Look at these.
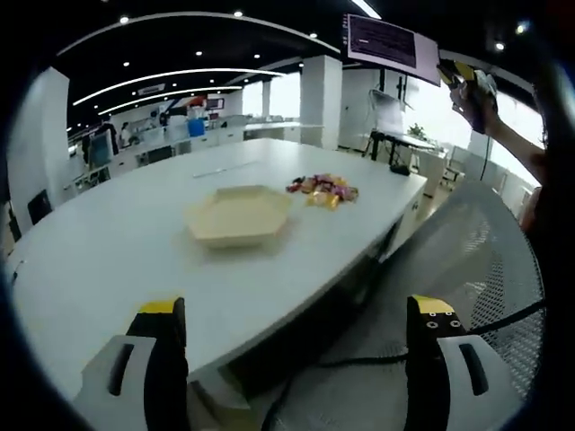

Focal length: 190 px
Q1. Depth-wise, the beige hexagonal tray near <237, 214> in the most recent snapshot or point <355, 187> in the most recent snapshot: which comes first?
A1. beige hexagonal tray near <237, 214> in the most recent snapshot

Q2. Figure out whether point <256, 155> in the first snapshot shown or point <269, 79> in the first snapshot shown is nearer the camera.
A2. point <256, 155> in the first snapshot shown

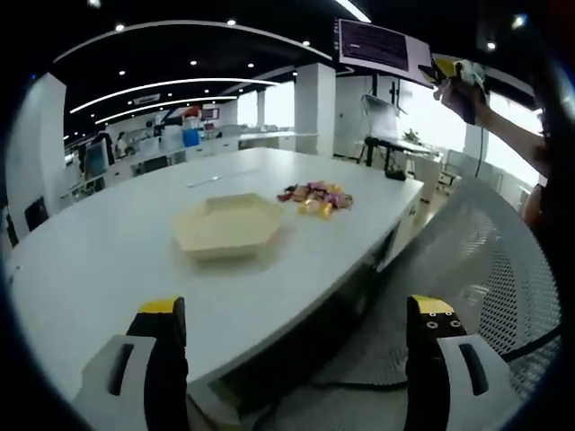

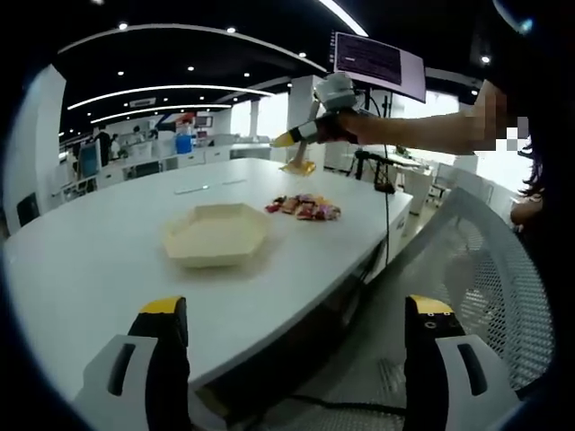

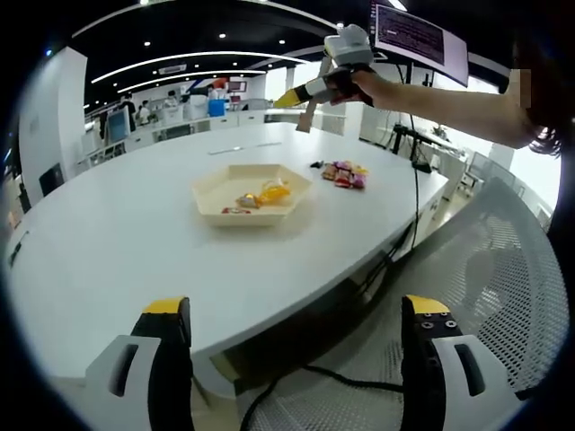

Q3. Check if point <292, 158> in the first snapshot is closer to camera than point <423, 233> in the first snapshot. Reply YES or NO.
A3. NO.

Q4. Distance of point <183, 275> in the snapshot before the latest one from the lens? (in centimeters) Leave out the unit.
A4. 23.3

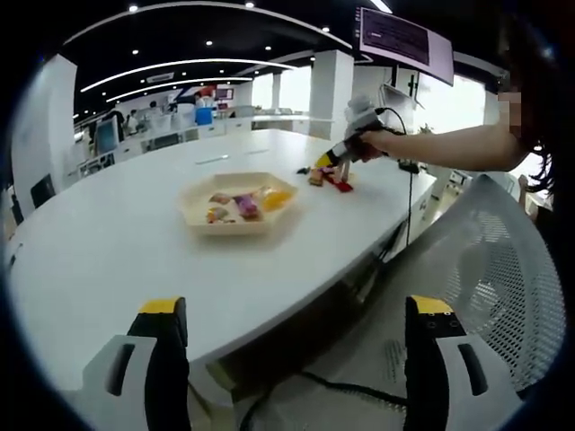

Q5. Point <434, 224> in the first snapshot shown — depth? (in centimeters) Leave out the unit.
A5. 29.5

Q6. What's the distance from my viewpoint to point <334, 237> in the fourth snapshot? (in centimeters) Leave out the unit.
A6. 26.4

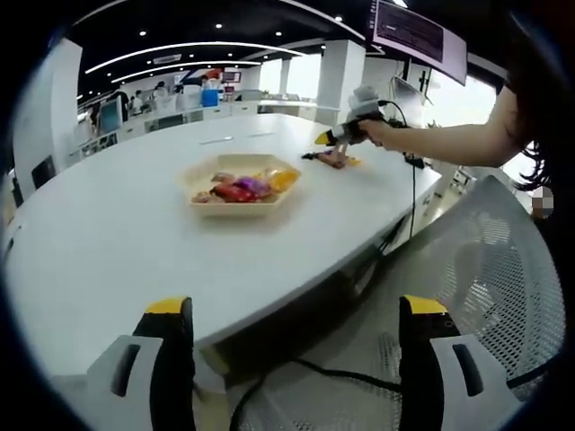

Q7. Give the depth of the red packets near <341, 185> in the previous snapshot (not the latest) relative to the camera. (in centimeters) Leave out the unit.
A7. 42.7

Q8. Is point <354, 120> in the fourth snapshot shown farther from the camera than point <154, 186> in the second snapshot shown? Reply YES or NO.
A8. YES.

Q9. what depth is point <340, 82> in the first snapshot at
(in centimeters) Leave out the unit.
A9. 380.1

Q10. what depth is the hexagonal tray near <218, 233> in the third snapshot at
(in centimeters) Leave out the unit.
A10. 33.9

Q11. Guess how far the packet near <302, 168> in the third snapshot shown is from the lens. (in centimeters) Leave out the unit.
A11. 36.1

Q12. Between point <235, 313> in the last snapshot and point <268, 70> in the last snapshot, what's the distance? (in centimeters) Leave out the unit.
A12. 802.7

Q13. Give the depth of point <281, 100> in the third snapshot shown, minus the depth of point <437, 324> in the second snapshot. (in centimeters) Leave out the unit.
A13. 482.9

